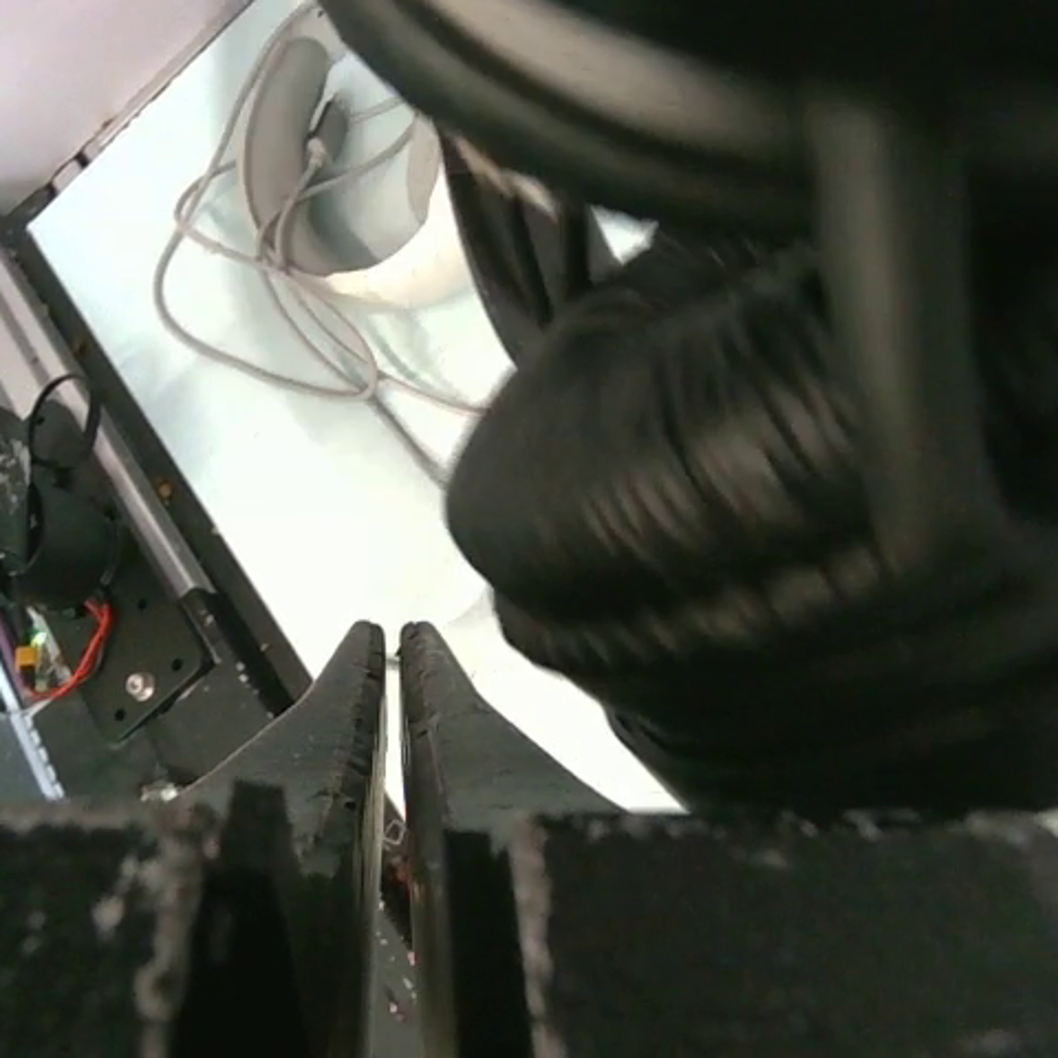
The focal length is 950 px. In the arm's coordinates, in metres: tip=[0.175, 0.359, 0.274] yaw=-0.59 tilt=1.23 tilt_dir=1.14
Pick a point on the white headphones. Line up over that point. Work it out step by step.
White headphones: at (298, 122)
Where the gripper would land: (660, 763)
Error right in the picture ≈ -0.149 m
Error up in the picture ≈ 0.329 m
Picture right, in the arm's axes = (cos(yaw), sin(yaw)) = (cos(-0.59), sin(-0.59)) = (0.831, -0.556)
Picture up, in the arm's axes = (-sin(yaw), cos(yaw)) = (0.556, 0.831)
Move = error right · picture right + error up · picture up = -0.149 · (0.831, -0.556) + 0.329 · (0.556, 0.831) = (0.059, 0.356) m
Goal = tip + move = (0.175, 0.359) + (0.059, 0.356) = (0.234, 0.715) m
Length of the move = √(0.059² + 0.356²) = 0.361 m
Lined up before the move (within 0.02 m)? 0.361 ≥ 0.02, so no
